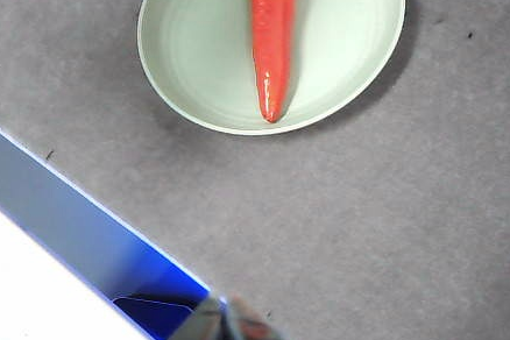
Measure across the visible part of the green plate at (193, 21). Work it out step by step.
Actual size: about 19.4 cm
Edge pixels: (137, 33), (399, 29)
Apparent size = sqrt((399 - 137)^2 + (33 - 29)^2) = 262 px
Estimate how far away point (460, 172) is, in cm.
34.8
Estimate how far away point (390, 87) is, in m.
0.377
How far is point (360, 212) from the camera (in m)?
0.355
